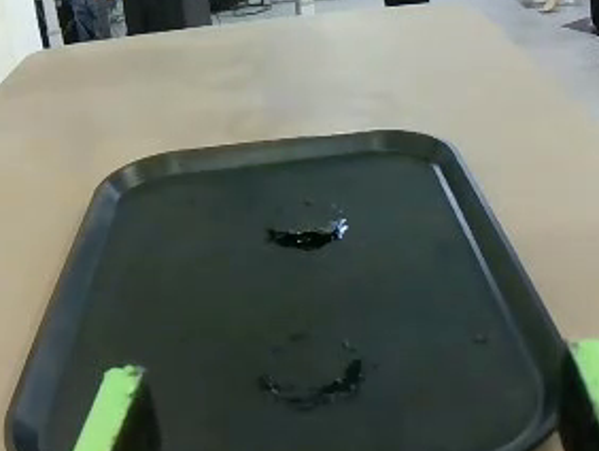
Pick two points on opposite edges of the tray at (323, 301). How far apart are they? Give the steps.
Actual size ≈ 26.5 cm
Edge pixels: (35, 342), (534, 292)
Size in pixels = sqrt((534 - 35)^2 + (342 - 292)^2) = 501 px
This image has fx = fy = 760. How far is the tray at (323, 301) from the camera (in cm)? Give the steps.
Distance = focal length * actual size / size in pixels = 760 * 26.5 / 501 = 40.2 cm
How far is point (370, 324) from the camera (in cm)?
39.3
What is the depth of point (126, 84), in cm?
79.4
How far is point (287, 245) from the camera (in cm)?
47.3
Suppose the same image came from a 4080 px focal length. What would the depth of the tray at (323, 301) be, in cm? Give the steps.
Distance = focal length * actual size / size in pixels = 4080 * 26.5 / 501 = 215.8 cm
